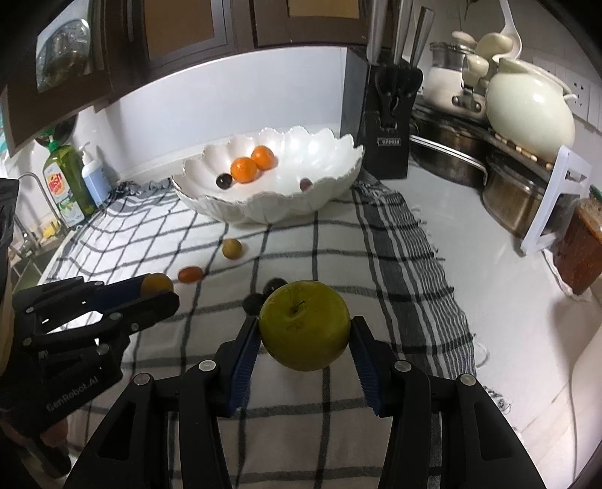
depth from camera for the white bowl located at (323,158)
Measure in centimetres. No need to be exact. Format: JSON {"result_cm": 38}
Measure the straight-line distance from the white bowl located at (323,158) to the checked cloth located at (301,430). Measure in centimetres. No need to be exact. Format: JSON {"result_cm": 38}
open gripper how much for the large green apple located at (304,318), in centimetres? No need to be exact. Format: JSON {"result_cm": 4}
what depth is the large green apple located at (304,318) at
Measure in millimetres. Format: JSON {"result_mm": 102}
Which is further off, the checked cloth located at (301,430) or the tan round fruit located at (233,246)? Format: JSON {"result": "tan round fruit"}
